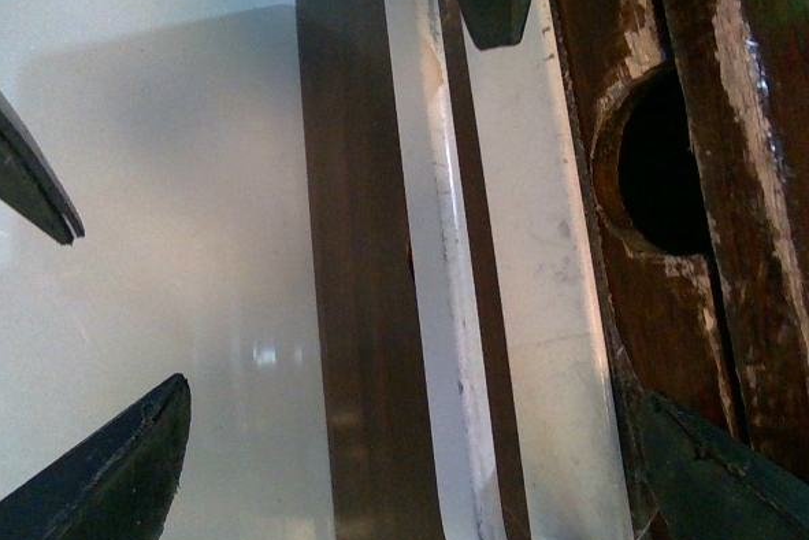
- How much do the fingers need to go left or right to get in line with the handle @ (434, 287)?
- right: 0.6 centimetres
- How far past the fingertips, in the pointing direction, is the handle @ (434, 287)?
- ~2.5 centimetres
